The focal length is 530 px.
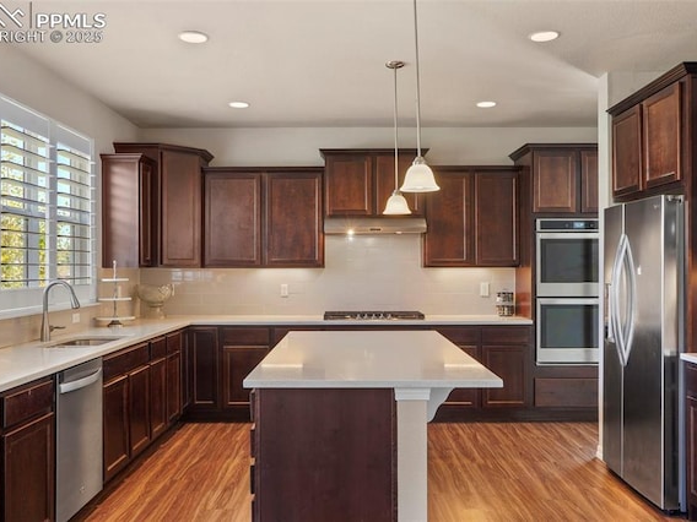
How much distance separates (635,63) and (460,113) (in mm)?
1525

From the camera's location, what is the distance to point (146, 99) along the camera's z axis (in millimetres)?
4320

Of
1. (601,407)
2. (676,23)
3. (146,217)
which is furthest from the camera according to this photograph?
(146,217)

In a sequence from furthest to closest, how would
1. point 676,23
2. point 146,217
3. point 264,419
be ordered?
point 146,217 > point 676,23 > point 264,419

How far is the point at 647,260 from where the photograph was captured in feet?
10.0

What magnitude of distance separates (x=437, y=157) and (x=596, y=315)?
209 cm

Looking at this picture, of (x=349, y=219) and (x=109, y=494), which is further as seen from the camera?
(x=349, y=219)

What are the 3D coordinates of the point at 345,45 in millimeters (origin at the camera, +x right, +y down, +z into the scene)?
(-19, -1326, 3267)

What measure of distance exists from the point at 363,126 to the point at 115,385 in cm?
332

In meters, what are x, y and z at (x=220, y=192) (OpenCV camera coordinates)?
(-1.20, -0.64, 4.94)

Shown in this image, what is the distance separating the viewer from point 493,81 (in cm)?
394

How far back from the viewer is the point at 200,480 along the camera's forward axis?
11.1 feet

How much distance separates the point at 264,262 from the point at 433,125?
214cm

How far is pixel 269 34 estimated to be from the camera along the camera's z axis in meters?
3.11

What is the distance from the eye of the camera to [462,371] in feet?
7.61

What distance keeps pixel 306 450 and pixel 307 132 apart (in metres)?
3.67

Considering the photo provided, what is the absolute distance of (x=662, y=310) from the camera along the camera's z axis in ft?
9.63

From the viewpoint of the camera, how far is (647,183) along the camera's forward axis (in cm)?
326

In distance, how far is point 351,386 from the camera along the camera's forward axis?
2.19 meters

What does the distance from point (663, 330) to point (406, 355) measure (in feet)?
4.73

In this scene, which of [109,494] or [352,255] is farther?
[352,255]

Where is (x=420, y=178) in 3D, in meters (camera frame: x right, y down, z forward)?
(0.38, -0.44, 2.82)

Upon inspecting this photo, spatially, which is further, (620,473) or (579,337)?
(579,337)
